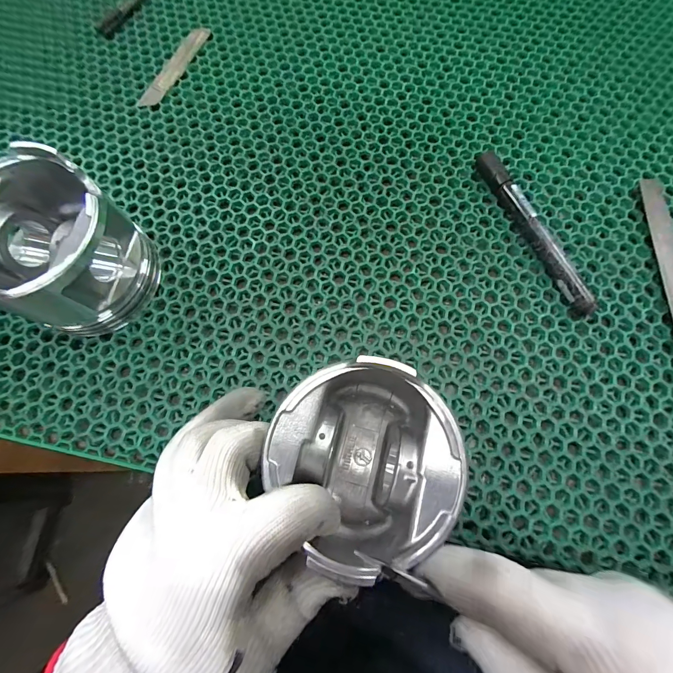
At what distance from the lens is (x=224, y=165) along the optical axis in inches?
11.61

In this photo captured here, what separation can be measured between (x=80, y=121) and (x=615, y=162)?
0.456 metres

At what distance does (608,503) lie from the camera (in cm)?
22.0

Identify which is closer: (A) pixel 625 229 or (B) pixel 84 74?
(A) pixel 625 229

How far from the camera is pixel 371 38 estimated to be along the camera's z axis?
333 millimetres

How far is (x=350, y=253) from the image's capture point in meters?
0.271

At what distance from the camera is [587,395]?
238 millimetres

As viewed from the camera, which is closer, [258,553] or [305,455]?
[258,553]

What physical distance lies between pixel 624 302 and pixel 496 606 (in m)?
0.235

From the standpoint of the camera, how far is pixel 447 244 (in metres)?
0.272

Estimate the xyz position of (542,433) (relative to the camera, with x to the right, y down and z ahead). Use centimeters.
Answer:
(13.5, 6.4, 23.1)

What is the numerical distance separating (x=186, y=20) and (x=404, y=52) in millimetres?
215

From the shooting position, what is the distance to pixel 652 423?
9.14 inches

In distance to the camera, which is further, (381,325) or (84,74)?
(84,74)

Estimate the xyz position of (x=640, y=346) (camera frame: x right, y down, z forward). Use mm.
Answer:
(214, 7, 247)

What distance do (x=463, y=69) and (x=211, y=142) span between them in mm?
237

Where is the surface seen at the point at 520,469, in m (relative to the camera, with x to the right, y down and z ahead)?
(0.119, 0.086, 0.228)

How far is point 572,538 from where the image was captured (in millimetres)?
215

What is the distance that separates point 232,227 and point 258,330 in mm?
88

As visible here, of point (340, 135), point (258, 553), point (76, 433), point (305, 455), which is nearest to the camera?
point (258, 553)

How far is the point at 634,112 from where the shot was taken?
0.307 metres

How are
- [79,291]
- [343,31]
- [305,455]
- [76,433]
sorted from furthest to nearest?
[343,31]
[76,433]
[79,291]
[305,455]

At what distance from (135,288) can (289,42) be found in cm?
27.8
